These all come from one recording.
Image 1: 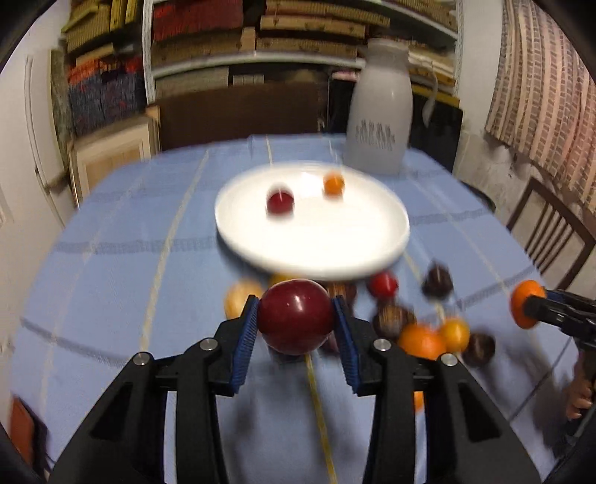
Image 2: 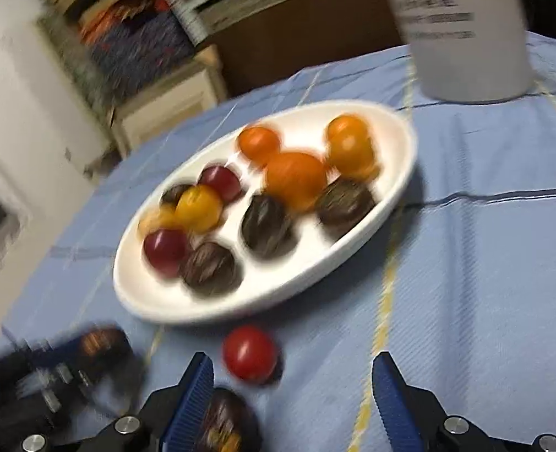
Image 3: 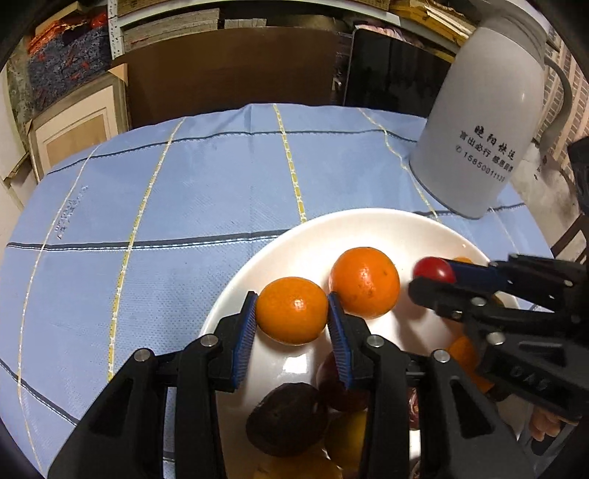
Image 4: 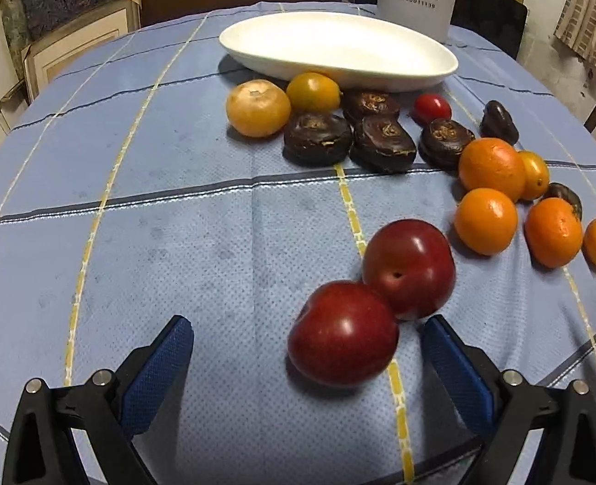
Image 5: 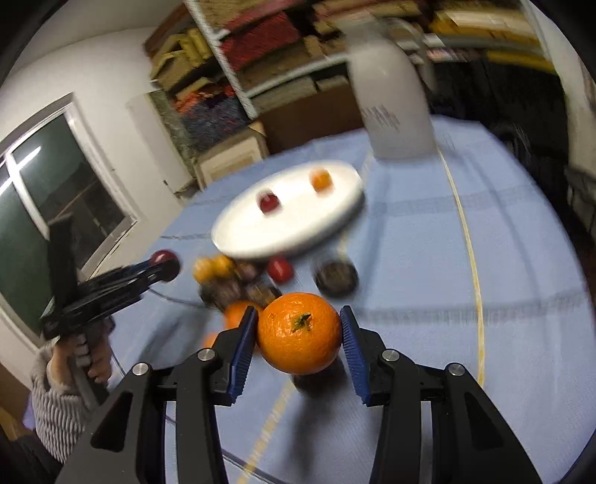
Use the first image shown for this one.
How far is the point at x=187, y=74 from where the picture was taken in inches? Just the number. 32.2
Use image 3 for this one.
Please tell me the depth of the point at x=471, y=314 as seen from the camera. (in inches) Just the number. 3.1
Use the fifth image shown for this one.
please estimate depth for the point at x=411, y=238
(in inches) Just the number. 9.4
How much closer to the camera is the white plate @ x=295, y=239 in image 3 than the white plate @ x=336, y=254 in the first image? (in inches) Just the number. 4.9
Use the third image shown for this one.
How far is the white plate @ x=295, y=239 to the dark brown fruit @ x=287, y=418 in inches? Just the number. 3.9
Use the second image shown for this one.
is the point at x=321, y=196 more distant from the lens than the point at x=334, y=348 Yep.
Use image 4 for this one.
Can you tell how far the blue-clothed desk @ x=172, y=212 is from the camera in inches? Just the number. 5.9
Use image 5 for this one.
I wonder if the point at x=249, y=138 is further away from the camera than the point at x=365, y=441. Yep.
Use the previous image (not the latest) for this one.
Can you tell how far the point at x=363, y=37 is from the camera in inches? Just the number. 11.9
